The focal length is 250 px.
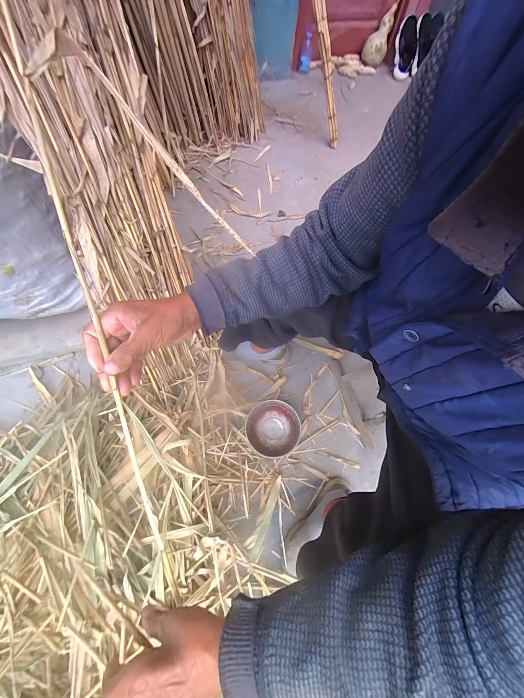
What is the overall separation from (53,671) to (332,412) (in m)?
0.852

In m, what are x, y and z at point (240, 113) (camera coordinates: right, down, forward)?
(-0.102, -1.092, 1.152)

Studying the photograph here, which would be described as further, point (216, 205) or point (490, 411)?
point (216, 205)

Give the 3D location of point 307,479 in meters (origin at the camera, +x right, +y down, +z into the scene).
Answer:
(0.136, 0.392, 0.747)

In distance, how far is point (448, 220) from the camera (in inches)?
5.41

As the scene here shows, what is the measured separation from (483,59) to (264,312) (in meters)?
0.275

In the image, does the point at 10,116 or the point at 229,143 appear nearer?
the point at 10,116

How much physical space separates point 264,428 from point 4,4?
0.982 metres

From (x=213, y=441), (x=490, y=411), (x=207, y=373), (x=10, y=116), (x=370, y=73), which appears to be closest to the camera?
(x=490, y=411)

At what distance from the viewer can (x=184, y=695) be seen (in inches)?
8.99

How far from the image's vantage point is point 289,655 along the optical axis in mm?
218

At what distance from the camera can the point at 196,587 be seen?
1.835ft

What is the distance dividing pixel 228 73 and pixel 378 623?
5.453 ft

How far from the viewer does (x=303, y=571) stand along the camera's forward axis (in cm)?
49.1

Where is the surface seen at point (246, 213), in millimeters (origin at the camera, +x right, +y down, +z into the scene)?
(-65, -581, 1067)

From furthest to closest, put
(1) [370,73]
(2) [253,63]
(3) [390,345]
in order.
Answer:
(1) [370,73], (2) [253,63], (3) [390,345]

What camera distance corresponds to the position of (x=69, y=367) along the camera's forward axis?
83.9 centimetres

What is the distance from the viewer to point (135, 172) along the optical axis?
586 mm

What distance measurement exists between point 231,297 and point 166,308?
0.080m

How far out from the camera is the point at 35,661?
1.528ft

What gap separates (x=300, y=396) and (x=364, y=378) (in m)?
0.231

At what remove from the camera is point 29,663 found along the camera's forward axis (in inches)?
18.14

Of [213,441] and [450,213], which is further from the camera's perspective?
[213,441]
